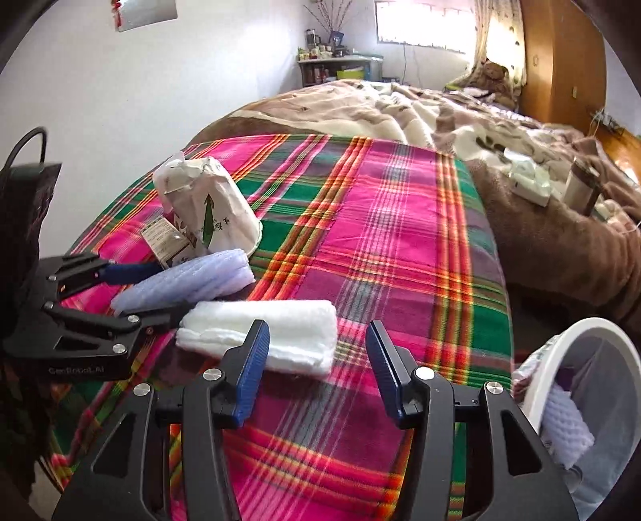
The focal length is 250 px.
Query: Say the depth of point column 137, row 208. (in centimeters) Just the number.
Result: 30
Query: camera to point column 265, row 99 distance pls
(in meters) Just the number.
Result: 0.71
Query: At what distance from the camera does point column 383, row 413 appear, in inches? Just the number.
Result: 4
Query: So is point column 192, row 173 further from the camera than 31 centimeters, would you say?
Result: nope
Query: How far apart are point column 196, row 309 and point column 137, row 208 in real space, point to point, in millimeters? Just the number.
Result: 272
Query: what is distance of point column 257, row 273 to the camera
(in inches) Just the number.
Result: 7
